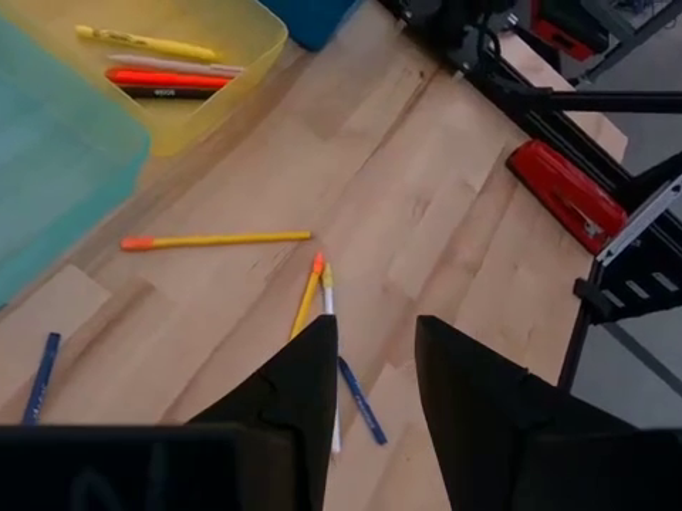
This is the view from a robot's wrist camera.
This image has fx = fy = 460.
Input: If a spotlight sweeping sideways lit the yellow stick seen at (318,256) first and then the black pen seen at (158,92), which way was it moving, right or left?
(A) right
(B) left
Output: B
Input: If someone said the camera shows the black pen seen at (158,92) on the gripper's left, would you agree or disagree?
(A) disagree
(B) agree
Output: B
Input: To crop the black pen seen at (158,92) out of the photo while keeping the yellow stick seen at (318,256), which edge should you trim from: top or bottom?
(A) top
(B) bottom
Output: A
